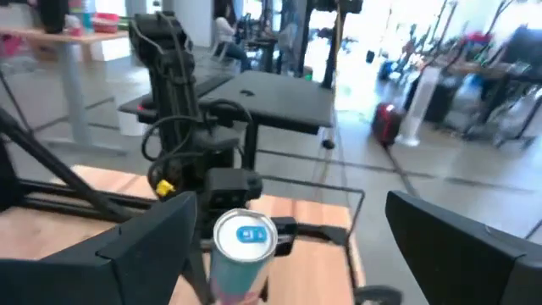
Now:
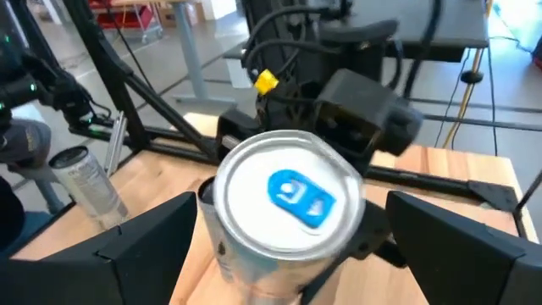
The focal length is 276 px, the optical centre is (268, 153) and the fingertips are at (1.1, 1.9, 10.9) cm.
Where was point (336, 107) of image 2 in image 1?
[220, 190]
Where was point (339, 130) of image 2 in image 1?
[224, 201]
